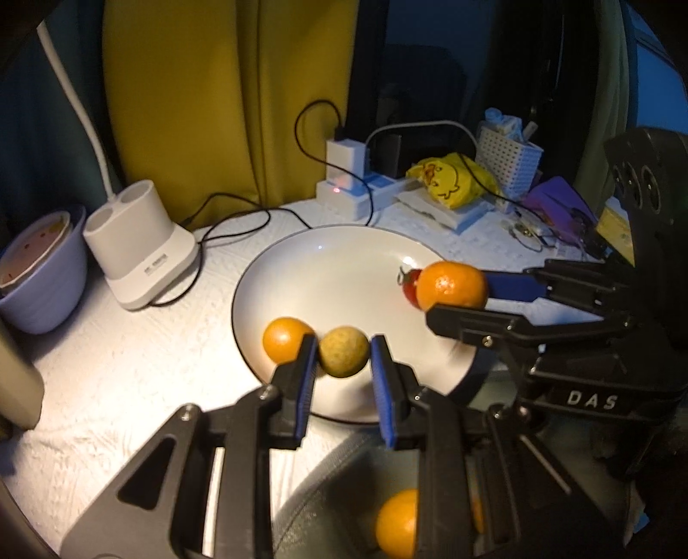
camera depth of the point at 481,129: 37 cm
range to the point at 471,332: 11 cm
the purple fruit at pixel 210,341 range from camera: can't see any purple fruit
small green-brown round fruit (x, y): 344,351
large tangerine pixel: 452,285
